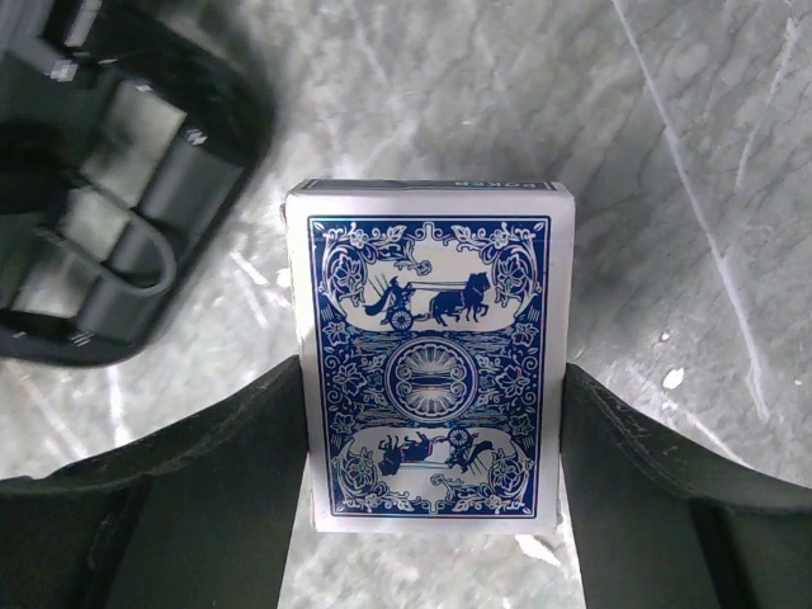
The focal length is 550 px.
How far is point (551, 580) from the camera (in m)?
0.22
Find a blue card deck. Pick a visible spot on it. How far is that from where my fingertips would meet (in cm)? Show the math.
Where the fingertips would meet: pixel (439, 372), depth ≈ 14.9 cm
Blue card deck: pixel (430, 260), depth ≈ 12.4 cm
Forward = object depth − fingertip depth = 12.4 − 14.9 = -2.5 cm
Right of the fingertips ≈ -0.1 cm
Down from the fingertips ≈ -2.8 cm
Distance = √(forward² + right² + down²) = √((-2.5)² + (-0.1)² + (-2.8)²) = 3.8 cm
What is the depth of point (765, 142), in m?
0.16
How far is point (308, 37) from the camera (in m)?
0.18
